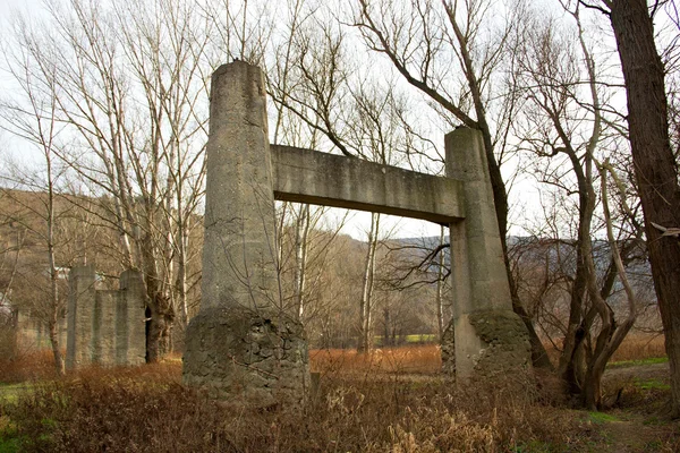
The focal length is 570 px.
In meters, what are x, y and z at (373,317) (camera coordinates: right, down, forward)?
(2.03, 5.55, 34.81)

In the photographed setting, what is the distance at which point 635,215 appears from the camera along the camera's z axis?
29.3ft

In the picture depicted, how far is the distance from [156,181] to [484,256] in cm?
1086

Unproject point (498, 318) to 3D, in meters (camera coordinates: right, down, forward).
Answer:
(2.72, 1.59, 9.84)

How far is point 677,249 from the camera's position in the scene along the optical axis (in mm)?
7309

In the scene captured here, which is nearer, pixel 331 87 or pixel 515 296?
pixel 515 296

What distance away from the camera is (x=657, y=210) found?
7352mm

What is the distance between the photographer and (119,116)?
17.0 meters

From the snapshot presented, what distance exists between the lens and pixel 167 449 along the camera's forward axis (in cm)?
491

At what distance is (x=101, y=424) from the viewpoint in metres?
5.92

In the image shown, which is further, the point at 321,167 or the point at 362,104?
the point at 362,104

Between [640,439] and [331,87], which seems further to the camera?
[331,87]

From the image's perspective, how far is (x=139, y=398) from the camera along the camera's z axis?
6.54 m

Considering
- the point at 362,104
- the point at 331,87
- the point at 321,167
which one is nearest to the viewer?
the point at 321,167

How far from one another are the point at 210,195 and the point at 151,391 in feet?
8.79

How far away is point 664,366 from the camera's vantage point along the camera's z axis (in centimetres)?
1499

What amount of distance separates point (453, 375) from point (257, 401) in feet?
15.0

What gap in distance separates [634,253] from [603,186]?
2.89 metres

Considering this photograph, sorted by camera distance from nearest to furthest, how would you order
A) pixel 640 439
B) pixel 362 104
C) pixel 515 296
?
pixel 640 439 → pixel 515 296 → pixel 362 104

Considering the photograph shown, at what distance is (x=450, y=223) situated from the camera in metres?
10.7

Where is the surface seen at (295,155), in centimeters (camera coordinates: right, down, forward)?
(-67, -107, 862)

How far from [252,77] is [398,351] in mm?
13934

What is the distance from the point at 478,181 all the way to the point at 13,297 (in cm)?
3000
